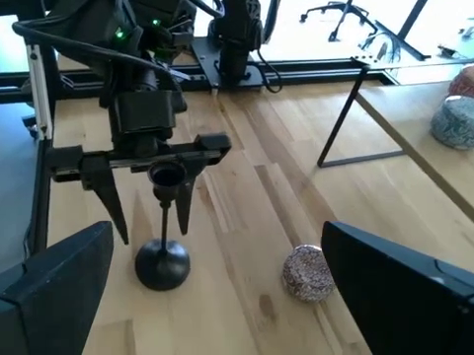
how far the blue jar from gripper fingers That's about 0.385 m.
